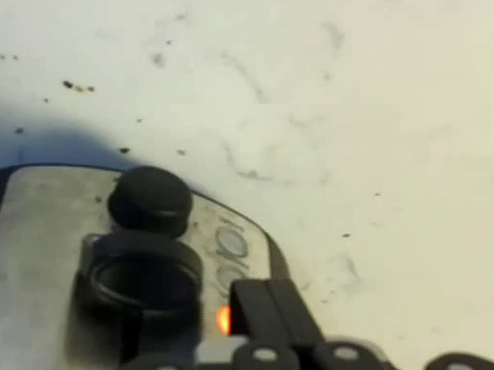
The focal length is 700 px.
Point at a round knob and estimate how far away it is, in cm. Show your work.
Pixel: (151, 198)
Opposite edges: (112, 192), (191, 207)
Apparent size = sqrt((191 - 112)**2 + (207 - 192)**2) = 80 px
Physical size ~ 2.7 cm
Distance from the camera = focal length * physical size / apparent size = 700 * 2.7 / 80 = 23.6 cm
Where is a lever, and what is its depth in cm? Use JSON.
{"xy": [145, 278], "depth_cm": 21.2}
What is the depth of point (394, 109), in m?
0.26
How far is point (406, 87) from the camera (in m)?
0.25
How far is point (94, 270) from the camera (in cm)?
20.9
